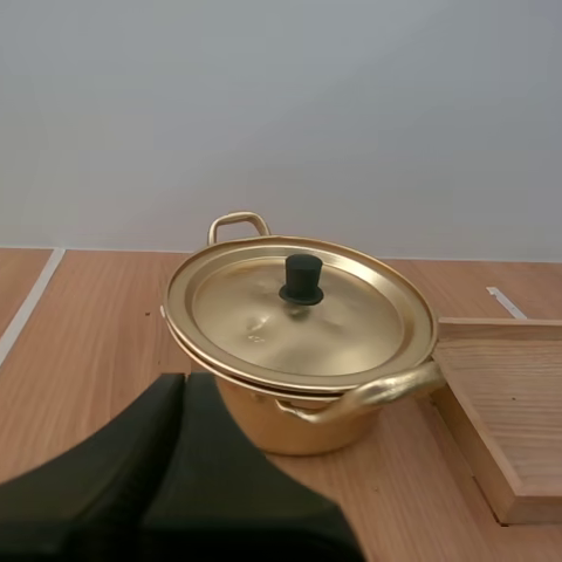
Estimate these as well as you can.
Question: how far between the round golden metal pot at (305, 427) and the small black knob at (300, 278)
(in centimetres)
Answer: 8.5 centimeters.

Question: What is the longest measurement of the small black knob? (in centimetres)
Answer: 3.2 centimeters.

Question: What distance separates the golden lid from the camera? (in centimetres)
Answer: 27.3 centimeters.

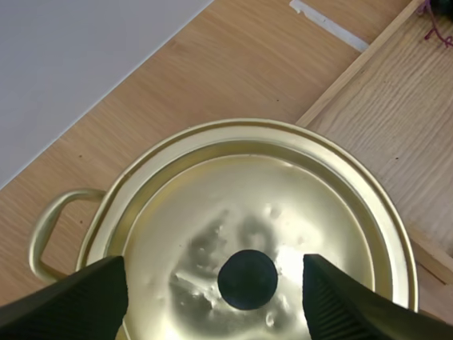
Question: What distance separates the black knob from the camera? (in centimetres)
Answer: 14.7 centimeters.

